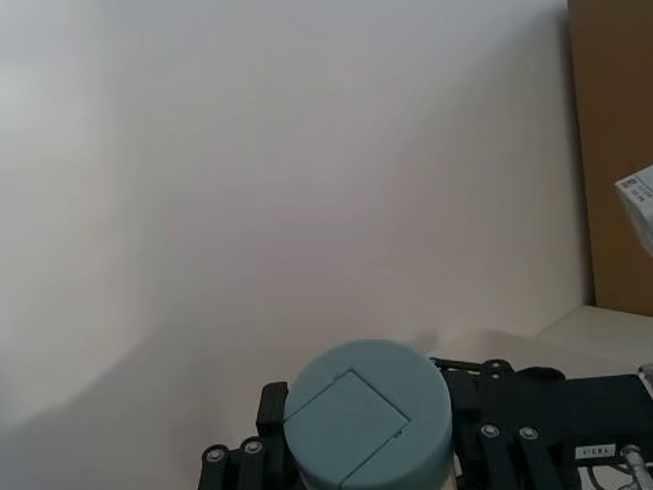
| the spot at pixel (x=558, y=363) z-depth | 0.590 metres |
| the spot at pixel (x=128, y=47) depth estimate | 0.481 metres |
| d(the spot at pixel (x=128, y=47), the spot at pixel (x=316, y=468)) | 0.441 metres |
